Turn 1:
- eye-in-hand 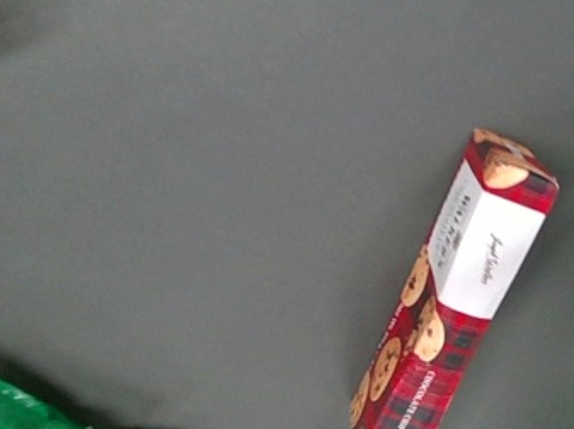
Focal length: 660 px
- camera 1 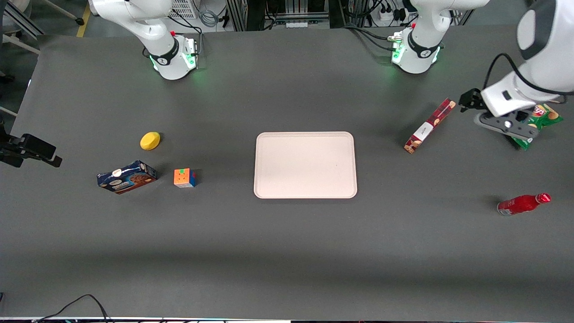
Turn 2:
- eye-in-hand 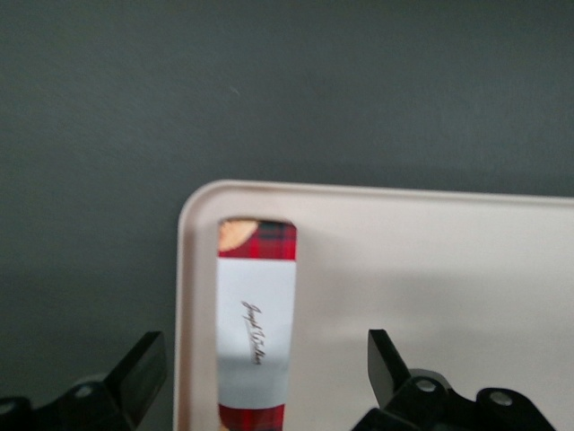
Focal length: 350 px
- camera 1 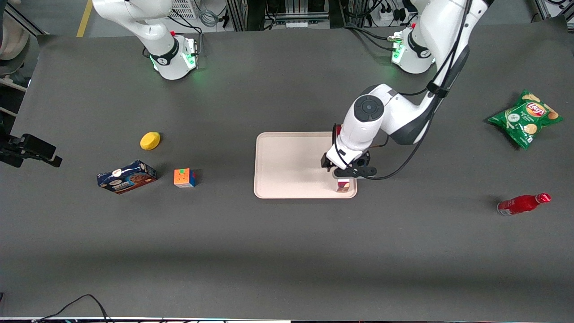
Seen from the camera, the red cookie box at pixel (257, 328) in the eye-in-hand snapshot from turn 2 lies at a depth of 18.5 cm.
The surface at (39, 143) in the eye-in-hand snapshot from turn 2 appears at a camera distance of 23.1 cm.
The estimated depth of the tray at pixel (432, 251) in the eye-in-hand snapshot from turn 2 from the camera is 25.7 cm.
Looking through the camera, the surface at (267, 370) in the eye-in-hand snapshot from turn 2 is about 18.8 cm away.
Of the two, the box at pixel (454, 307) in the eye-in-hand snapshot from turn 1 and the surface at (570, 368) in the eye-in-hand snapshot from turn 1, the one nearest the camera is the box at pixel (454, 307) in the eye-in-hand snapshot from turn 1.
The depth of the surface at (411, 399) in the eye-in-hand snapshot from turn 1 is 40.5 cm.
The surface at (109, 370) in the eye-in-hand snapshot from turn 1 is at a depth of 53.1 cm.
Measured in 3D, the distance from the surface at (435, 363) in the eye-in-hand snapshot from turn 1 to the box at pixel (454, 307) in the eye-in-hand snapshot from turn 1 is 4.0 cm.
